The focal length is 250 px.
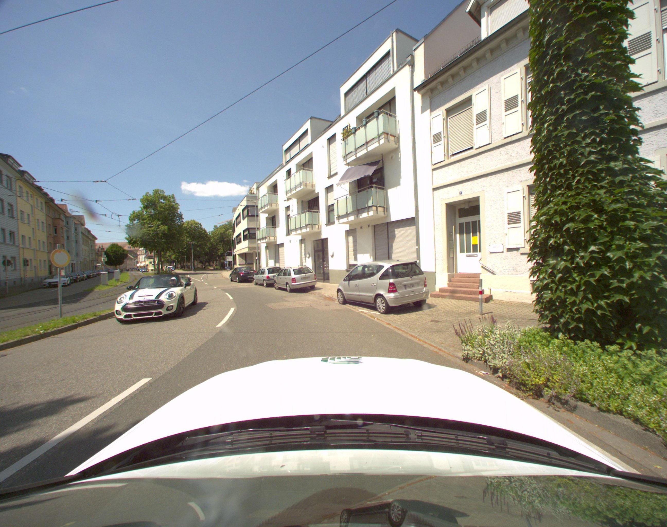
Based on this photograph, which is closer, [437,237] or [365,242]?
[437,237]

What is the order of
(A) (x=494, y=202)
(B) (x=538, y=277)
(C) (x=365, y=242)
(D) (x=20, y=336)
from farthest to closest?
(C) (x=365, y=242)
(A) (x=494, y=202)
(D) (x=20, y=336)
(B) (x=538, y=277)

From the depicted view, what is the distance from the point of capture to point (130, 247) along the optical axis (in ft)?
185

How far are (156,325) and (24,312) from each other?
9.96 meters

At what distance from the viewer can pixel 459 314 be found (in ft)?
22.1

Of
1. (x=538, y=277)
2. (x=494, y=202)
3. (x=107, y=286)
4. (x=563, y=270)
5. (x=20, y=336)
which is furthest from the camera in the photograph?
(x=107, y=286)

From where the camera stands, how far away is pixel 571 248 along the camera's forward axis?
2987 millimetres

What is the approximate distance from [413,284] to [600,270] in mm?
4833

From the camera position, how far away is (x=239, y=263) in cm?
4246

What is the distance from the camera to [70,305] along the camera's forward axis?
501 inches

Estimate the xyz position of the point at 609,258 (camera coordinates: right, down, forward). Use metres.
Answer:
(2.99, -0.04, 2.75)

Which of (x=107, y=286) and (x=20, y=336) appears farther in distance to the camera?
(x=107, y=286)

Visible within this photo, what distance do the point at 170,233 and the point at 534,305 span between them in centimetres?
6003

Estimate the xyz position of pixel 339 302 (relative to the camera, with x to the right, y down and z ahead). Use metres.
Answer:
(0.05, 1.60, 10.02)

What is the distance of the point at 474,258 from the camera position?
9610 mm

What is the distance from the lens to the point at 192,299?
1006 centimetres

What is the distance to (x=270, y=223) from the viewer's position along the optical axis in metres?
27.3

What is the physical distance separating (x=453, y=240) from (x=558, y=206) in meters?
7.31

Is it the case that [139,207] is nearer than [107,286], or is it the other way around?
[107,286]

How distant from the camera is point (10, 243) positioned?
28.1 m

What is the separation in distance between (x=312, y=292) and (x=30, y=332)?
9.71 metres

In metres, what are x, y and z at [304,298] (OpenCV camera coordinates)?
(-1.57, 1.66, 11.57)

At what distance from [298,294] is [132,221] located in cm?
5297
